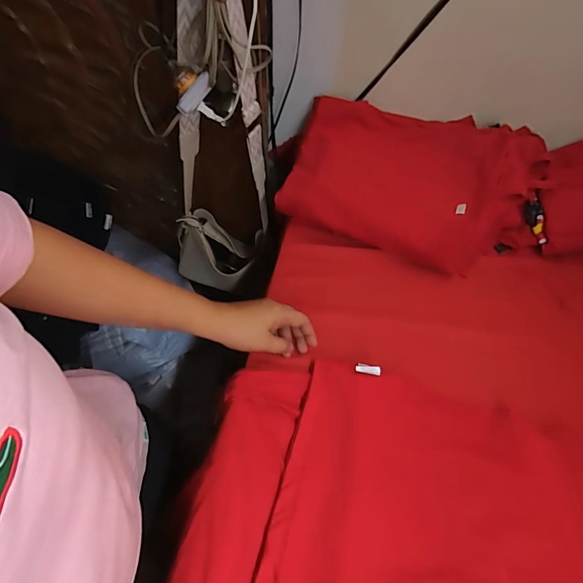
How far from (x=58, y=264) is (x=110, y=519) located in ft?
0.78

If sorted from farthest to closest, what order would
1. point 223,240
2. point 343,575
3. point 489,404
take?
point 223,240, point 489,404, point 343,575

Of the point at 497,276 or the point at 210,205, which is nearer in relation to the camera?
the point at 497,276

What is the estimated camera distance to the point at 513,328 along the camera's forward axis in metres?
0.59

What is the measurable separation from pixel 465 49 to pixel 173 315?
0.64 m

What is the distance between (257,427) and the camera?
1.597ft

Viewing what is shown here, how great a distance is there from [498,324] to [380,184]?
0.990 ft

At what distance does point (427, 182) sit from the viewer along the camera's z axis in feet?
2.05

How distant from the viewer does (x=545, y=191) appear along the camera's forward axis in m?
0.62

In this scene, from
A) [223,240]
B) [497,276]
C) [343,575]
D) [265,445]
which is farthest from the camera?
[223,240]

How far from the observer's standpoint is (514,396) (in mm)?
532

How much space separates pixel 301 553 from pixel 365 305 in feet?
1.13

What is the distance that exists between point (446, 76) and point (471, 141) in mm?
135

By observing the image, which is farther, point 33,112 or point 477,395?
point 33,112

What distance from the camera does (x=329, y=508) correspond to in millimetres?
437

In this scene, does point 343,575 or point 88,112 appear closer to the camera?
point 343,575

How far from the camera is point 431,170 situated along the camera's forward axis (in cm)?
63.0

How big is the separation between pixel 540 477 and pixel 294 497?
12.32 inches

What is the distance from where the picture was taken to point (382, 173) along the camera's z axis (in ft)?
2.13

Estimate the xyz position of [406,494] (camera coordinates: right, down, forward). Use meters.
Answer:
(0.139, 0.245, 0.446)

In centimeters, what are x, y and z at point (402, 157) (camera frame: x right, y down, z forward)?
(19.6, -23.7, 65.2)

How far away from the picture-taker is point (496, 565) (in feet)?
1.31

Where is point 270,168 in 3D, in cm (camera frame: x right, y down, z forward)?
(-4.8, -28.4, 84.8)
